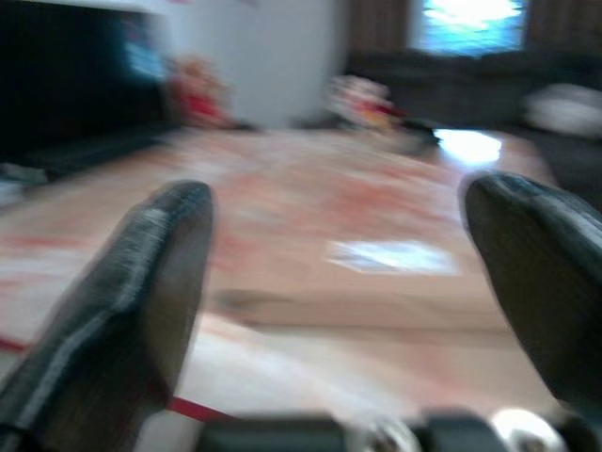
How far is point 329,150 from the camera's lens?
2.894ft

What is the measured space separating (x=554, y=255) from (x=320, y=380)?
227 mm

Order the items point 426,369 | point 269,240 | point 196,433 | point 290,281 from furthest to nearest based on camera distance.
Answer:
point 269,240 → point 290,281 → point 426,369 → point 196,433

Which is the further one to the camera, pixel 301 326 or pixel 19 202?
pixel 19 202

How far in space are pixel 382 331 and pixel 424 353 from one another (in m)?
0.036

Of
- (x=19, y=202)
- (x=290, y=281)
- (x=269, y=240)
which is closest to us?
(x=290, y=281)

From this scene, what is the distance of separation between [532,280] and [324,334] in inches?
9.75

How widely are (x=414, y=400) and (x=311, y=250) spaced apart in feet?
0.664

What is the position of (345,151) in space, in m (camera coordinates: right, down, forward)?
(0.121, -0.148, 0.874)

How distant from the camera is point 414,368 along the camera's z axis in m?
0.267

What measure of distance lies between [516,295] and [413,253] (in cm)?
32.4

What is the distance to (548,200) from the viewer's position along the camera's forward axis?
0.235 ft

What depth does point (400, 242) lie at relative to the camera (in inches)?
16.96

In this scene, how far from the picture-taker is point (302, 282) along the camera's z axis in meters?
0.350

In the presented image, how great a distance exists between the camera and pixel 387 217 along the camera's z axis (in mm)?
508

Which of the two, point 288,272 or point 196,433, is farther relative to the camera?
point 288,272

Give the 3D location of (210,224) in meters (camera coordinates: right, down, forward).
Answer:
(-0.020, 0.002, 0.094)

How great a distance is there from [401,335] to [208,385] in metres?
0.149

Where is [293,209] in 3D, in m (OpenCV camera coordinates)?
(0.001, -0.010, 0.555)

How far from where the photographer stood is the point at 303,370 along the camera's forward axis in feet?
0.898

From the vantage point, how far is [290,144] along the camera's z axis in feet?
3.129

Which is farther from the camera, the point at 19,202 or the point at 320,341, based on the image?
the point at 19,202

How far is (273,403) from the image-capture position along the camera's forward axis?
0.821 ft
